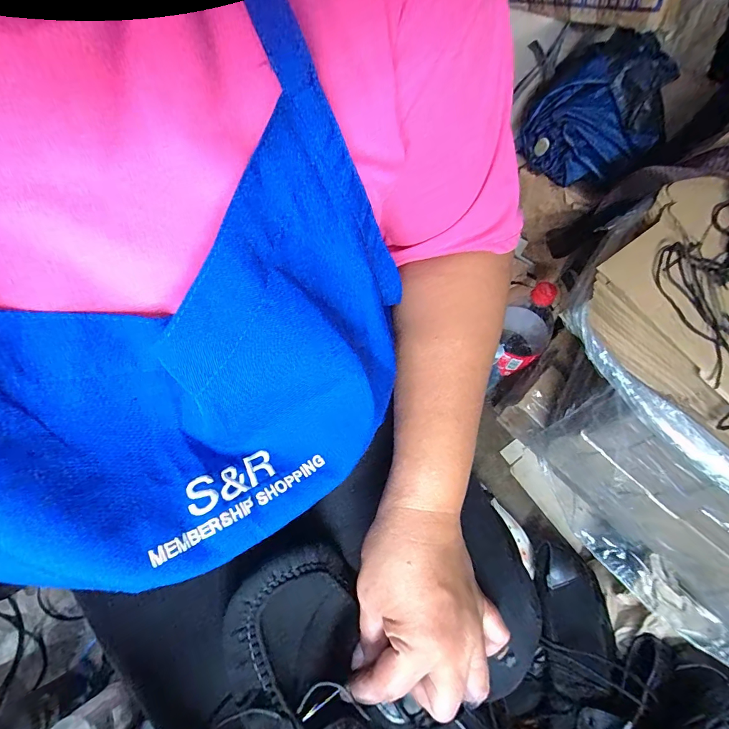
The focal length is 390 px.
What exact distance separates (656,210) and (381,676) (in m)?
0.45

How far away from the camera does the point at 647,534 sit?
485mm

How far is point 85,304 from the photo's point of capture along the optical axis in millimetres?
151

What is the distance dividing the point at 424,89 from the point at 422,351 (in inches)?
5.73

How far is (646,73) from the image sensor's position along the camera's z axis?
1.364 feet

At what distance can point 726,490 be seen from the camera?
32.9 cm

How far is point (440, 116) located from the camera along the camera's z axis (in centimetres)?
19.7

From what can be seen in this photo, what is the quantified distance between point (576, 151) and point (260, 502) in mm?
513

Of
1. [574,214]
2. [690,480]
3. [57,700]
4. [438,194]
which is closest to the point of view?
[438,194]

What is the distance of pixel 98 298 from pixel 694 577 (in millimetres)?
660

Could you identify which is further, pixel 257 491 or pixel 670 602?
pixel 670 602

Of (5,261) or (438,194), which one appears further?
(438,194)

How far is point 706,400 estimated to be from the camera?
32.9 centimetres

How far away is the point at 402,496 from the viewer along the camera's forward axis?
24.7 centimetres

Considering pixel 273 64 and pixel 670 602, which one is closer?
pixel 273 64

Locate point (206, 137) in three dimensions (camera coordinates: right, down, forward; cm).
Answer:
(-5.9, -8.4, 14.6)

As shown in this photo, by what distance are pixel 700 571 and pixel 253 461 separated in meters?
0.56

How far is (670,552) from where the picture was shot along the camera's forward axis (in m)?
0.48

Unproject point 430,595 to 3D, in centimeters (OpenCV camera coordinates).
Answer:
(3.7, 13.0, 22.1)

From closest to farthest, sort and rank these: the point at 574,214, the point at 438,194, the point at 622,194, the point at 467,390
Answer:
the point at 438,194
the point at 467,390
the point at 622,194
the point at 574,214

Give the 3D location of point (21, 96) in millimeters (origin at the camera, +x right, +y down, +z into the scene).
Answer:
(-104, -81, 119)

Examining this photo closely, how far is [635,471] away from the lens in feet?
1.40

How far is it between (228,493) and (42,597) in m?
0.74
